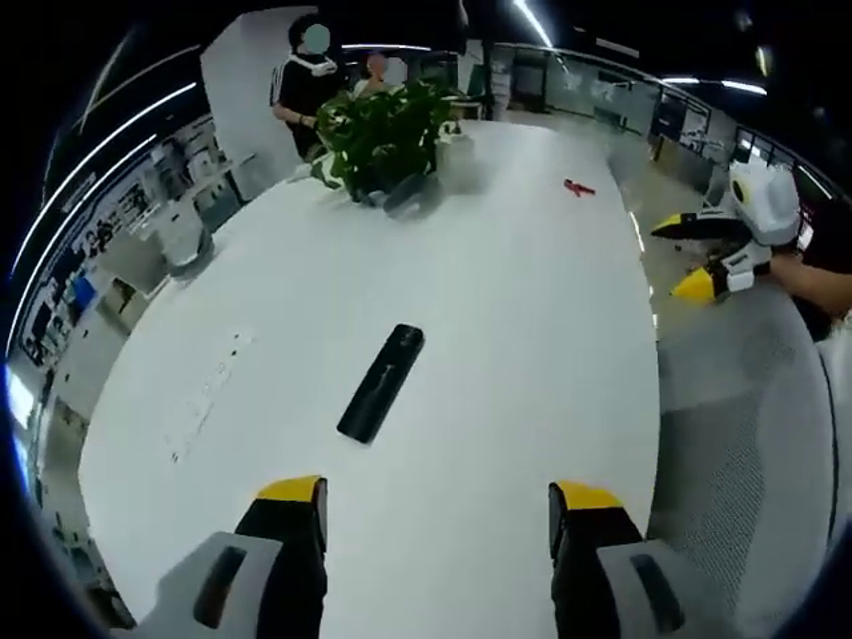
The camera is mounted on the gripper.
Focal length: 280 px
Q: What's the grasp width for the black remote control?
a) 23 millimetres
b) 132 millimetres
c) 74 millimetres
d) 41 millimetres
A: d
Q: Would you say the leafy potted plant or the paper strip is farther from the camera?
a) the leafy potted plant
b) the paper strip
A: a
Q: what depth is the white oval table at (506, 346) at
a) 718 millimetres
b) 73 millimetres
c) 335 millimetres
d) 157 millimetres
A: c
